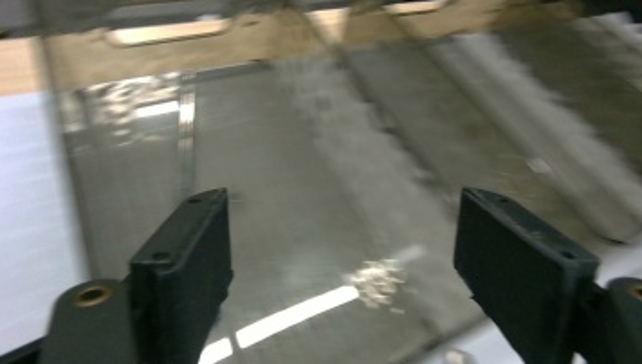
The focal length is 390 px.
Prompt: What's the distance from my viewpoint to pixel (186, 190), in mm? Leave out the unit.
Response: 244

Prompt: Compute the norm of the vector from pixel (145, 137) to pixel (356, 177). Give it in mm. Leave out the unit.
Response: 144

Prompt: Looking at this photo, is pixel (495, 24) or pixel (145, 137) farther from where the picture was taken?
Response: pixel (495, 24)

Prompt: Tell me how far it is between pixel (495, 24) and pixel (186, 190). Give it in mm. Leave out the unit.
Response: 337

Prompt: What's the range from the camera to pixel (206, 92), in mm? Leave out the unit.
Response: 299

